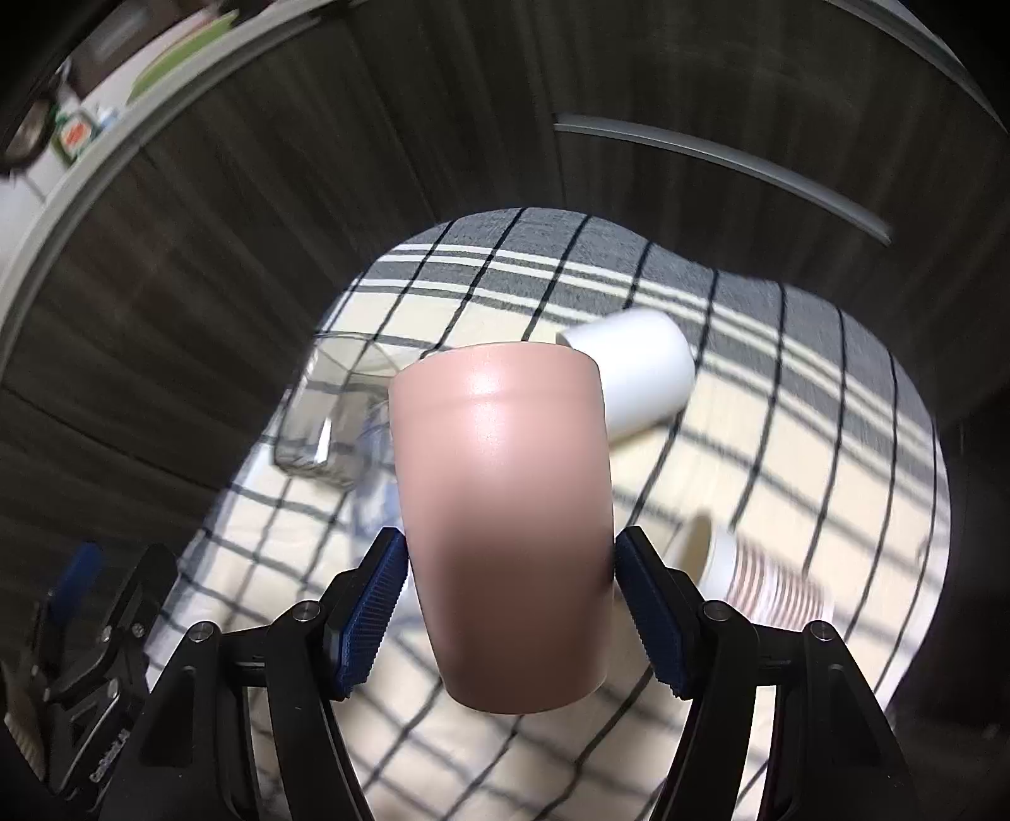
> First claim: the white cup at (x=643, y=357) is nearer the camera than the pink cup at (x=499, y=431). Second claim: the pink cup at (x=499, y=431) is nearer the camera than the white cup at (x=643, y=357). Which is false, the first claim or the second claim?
The first claim.
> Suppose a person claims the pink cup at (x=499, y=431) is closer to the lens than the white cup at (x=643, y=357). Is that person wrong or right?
Right.
